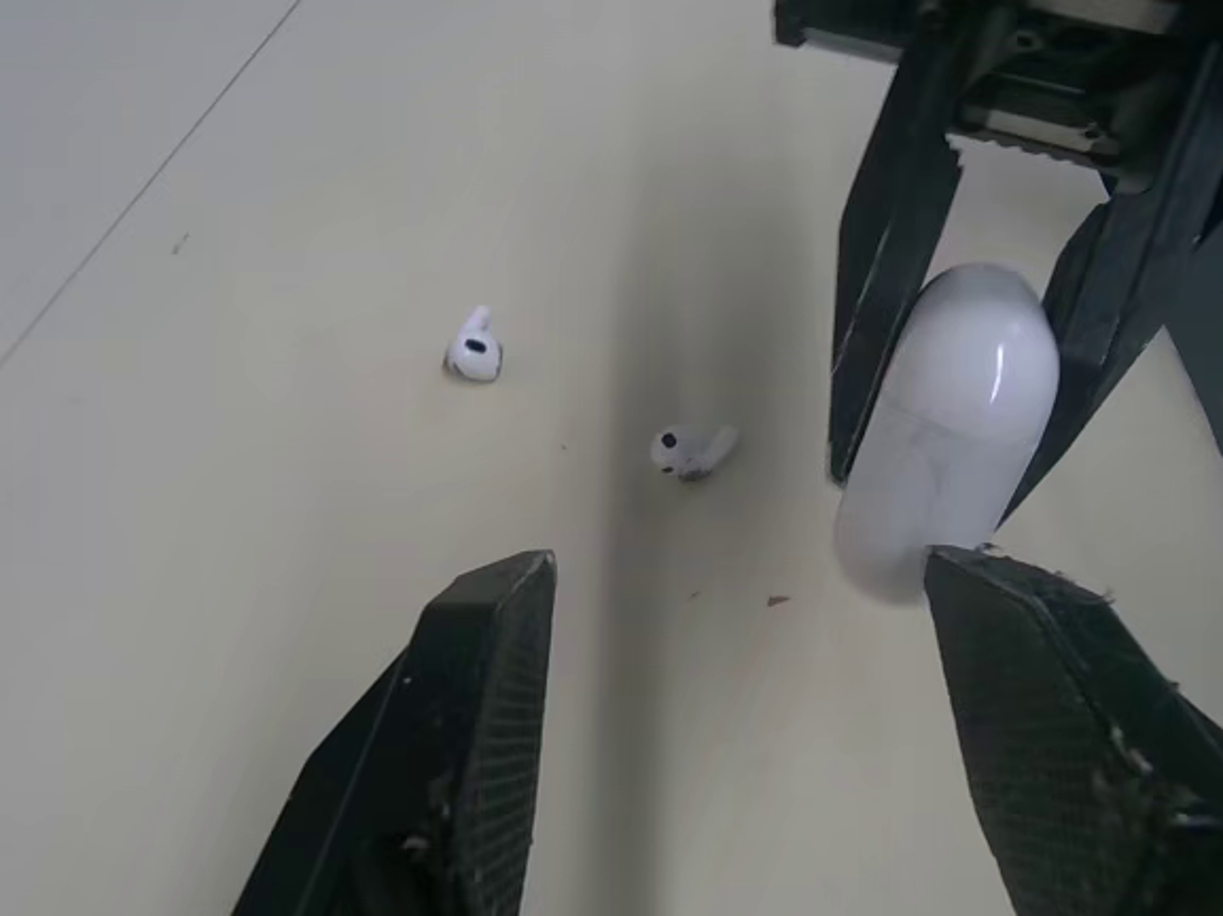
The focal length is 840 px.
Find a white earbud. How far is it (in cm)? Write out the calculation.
Position in the image: (473, 355)
Opposite edges: (459, 331), (501, 359)
Span in the image = sqrt((501 - 459)^2 + (359 - 331)^2) = 50 px
Physical span ≈ 1.4 cm
Depth = focal length * physical span / span in the image = 840 * 1.4 / 50 = 23.5 cm
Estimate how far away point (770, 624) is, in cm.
20.7
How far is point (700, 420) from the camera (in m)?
0.25
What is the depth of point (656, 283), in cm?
28.7
